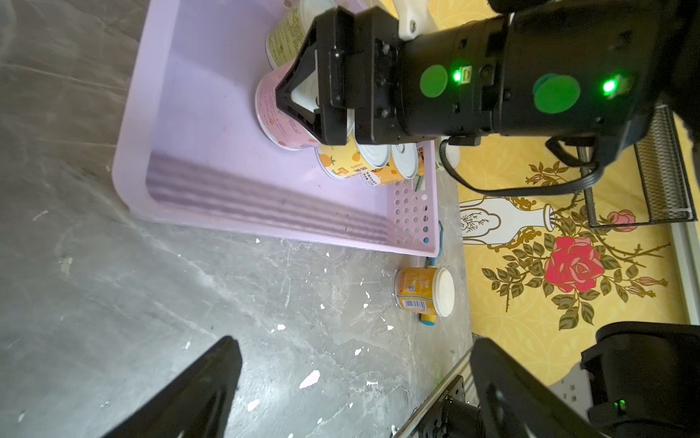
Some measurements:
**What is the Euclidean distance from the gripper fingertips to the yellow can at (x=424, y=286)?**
29.6 cm from the fingertips.

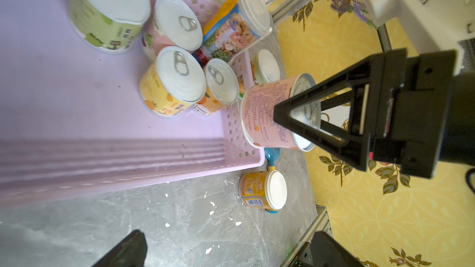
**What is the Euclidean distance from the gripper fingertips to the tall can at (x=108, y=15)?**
23.4 cm from the fingertips.

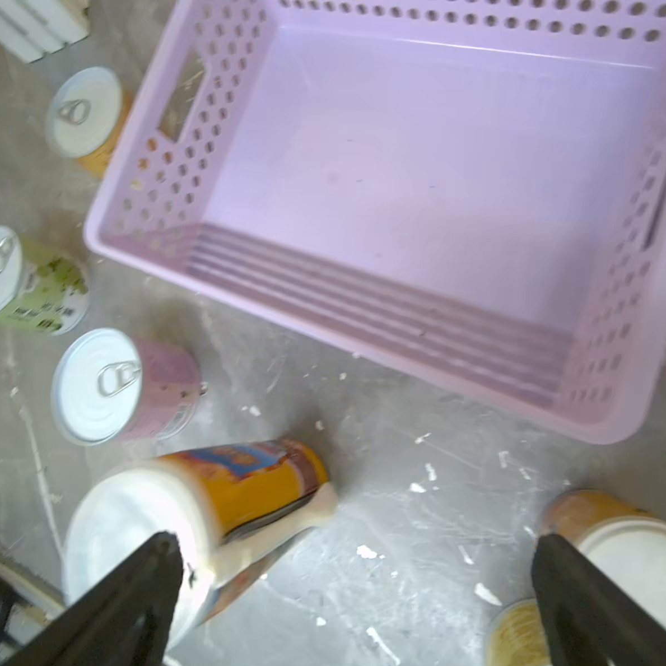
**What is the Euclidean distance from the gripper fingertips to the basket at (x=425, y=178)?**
26.3 cm from the fingertips.

